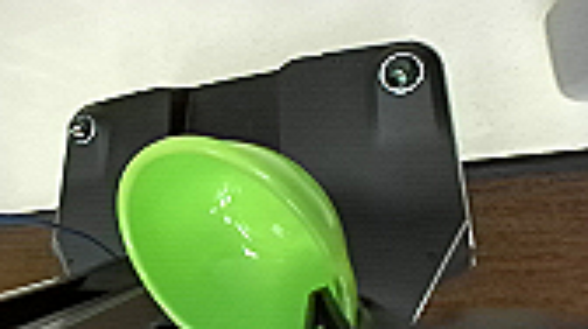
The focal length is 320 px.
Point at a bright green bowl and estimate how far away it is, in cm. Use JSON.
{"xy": [232, 239], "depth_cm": 17.6}
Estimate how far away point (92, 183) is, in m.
0.551
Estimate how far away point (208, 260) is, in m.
0.171
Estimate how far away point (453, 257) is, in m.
0.375
